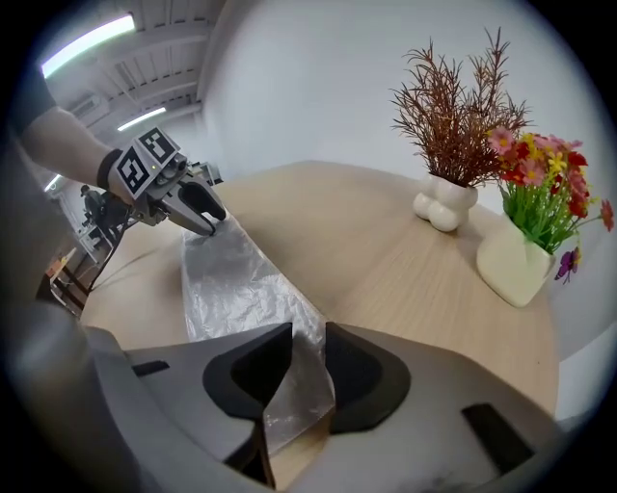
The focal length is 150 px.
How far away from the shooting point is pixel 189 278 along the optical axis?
156 mm

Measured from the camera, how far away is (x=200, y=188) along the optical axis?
0.222 meters

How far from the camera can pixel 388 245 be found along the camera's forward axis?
18.3 centimetres

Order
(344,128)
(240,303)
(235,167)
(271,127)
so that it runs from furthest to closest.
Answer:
(235,167)
(271,127)
(344,128)
(240,303)

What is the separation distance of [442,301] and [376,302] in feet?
0.240

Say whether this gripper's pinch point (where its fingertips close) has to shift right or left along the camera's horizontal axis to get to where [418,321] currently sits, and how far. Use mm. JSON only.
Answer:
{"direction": "right", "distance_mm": 103}

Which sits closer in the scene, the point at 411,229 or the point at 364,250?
the point at 364,250

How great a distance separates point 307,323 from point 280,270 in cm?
6.8

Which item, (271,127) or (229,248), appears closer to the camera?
(229,248)

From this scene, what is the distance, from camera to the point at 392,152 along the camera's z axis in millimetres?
486

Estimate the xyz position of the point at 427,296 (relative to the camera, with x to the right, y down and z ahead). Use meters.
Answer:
(0.119, 0.050, 0.120)

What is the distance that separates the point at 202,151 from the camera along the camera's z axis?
313.9 centimetres

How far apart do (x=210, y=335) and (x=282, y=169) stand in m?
0.689

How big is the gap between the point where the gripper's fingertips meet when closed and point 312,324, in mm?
20

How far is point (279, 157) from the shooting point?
1.092 meters

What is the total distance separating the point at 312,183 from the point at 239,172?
2115 mm

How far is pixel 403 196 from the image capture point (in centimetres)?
31.5

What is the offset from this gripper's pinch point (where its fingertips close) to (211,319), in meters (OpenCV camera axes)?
(-0.089, 0.017, 0.010)

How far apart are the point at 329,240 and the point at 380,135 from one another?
607 mm

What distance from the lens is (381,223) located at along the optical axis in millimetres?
225

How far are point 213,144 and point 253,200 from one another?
148.79 inches

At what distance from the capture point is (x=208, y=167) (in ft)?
10.517

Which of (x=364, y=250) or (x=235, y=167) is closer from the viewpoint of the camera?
(x=364, y=250)

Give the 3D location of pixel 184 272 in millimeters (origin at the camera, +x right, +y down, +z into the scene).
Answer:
(-176, 36, 164)

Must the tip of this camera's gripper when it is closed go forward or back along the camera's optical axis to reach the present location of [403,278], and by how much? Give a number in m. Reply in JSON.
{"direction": "forward", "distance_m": 0.034}

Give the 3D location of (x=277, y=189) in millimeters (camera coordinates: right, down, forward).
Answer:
(-96, -167, 395)

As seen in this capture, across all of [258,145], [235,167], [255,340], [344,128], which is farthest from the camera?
[235,167]
